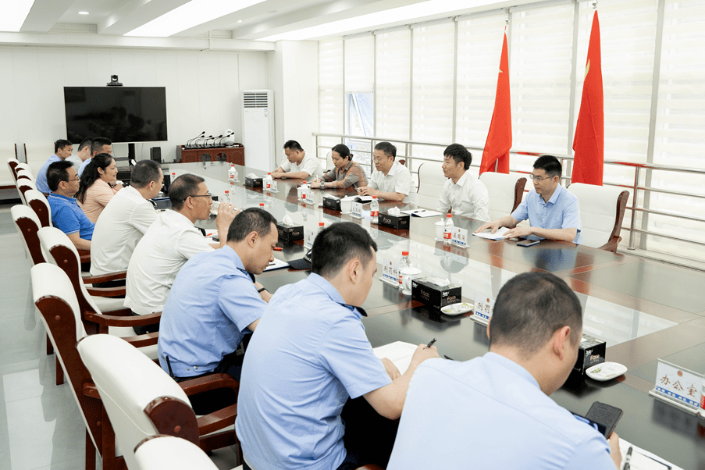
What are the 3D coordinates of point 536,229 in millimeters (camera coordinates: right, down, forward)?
(1192, -38, 3629)

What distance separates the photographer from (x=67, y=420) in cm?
296

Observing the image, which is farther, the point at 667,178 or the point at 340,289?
the point at 667,178

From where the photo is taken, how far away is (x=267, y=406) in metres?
1.53

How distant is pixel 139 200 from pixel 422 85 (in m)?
5.97

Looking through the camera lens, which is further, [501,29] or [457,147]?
[501,29]

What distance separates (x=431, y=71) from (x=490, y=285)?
633cm

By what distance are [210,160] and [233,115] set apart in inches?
44.4

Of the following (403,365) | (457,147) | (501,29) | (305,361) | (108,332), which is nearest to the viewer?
(305,361)

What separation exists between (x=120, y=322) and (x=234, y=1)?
5782 millimetres

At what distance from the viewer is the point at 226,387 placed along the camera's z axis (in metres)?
2.16

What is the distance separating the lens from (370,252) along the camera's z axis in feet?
5.61

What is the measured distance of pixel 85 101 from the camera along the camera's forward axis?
9649mm

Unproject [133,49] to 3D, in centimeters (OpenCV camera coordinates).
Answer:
(-398, -337, 1020)

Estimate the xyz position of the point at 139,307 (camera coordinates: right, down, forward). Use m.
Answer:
(-1.10, 0.37, 2.91)

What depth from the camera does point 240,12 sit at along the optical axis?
7632mm

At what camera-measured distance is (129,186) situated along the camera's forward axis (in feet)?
12.4

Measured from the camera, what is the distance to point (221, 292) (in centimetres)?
215

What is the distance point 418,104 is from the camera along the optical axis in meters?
8.79

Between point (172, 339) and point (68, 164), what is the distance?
8.64 ft

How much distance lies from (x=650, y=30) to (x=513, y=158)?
2141 millimetres

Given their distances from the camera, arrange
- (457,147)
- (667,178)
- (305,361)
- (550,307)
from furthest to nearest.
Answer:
(667,178), (457,147), (305,361), (550,307)
